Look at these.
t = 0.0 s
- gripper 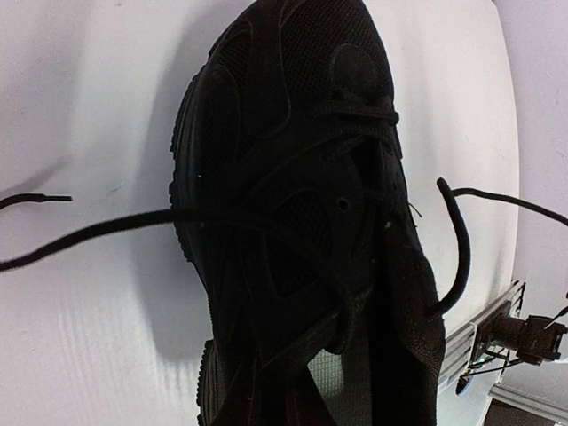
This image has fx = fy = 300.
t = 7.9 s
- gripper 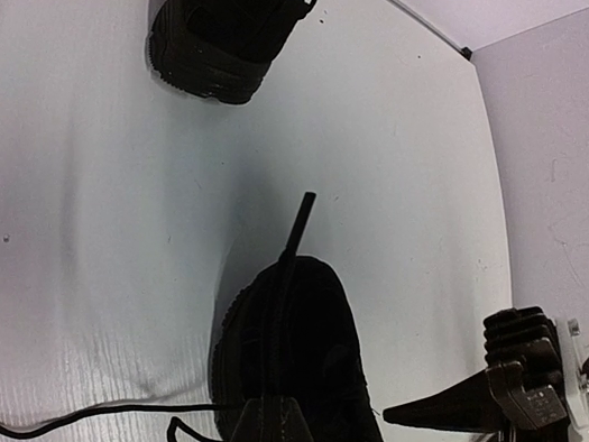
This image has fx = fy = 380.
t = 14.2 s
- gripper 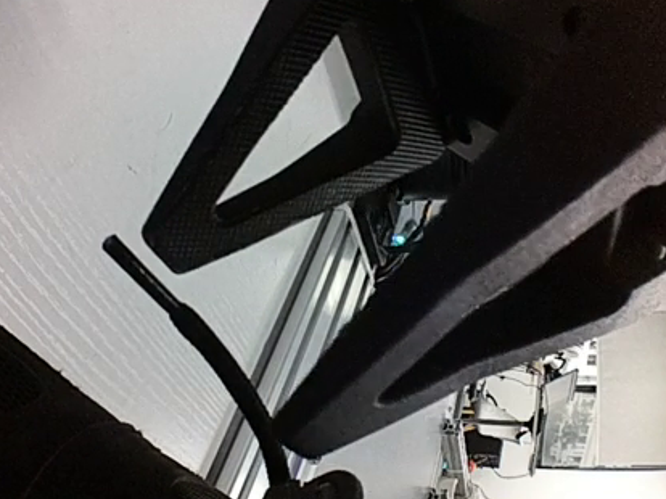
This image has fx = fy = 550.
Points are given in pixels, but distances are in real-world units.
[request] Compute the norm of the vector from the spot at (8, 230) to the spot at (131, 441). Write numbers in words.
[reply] One hundred one millimetres
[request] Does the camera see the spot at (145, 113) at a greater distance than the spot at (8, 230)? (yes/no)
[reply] Yes
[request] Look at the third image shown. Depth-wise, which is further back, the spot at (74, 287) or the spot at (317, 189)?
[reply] The spot at (74, 287)
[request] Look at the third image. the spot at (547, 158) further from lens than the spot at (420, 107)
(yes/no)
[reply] No
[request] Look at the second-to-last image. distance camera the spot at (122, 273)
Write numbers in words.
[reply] Two hundred twenty-six millimetres
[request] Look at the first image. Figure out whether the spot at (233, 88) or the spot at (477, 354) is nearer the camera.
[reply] The spot at (233, 88)
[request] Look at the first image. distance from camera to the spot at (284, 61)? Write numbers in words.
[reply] One hundred two millimetres
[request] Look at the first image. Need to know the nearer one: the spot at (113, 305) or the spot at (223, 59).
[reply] The spot at (223, 59)
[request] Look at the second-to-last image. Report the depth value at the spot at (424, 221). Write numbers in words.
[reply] Four hundred sixty-three millimetres
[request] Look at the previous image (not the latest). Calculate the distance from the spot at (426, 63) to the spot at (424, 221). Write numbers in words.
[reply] Two hundred seventy-three millimetres
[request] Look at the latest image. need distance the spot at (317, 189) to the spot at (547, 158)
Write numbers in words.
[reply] Sixty-five millimetres
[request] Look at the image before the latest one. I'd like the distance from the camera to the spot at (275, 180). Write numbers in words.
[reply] Three hundred nineteen millimetres
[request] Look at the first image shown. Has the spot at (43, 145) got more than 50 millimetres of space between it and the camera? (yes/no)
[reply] Yes
